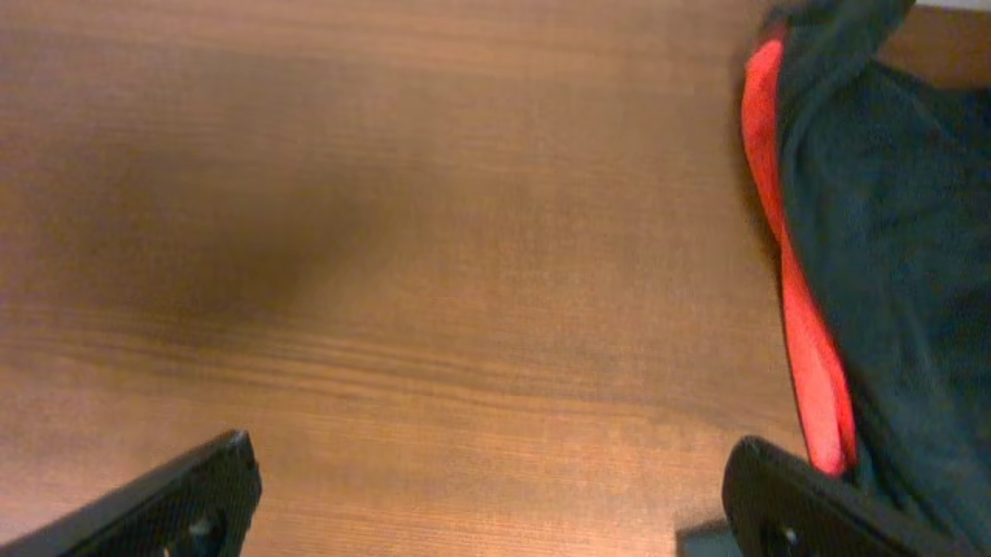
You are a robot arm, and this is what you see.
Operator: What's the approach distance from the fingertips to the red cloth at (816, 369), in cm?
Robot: 20.3 cm from the fingertips.
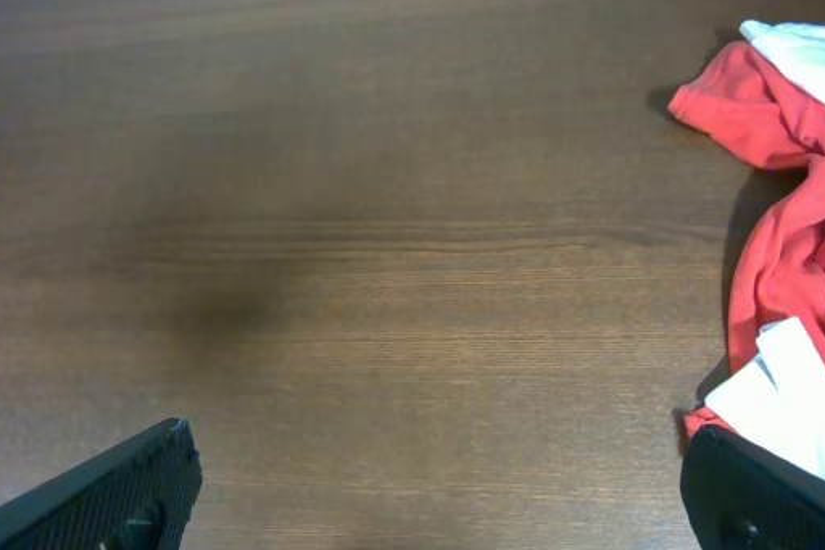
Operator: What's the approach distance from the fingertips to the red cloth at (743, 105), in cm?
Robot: 36.5 cm from the fingertips.
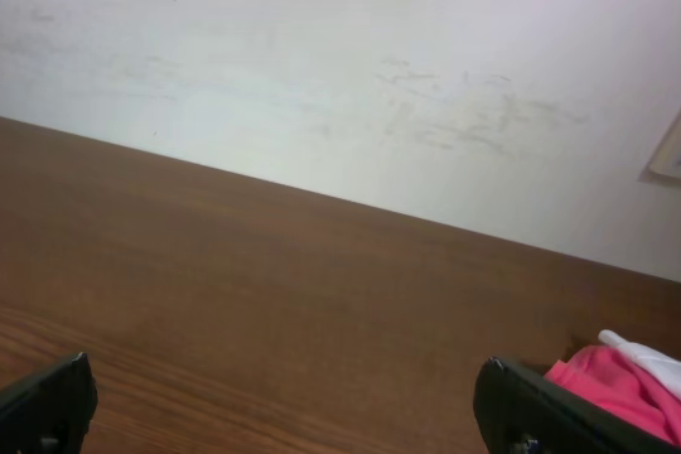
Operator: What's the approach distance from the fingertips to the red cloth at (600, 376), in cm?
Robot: 19.4 cm from the fingertips.
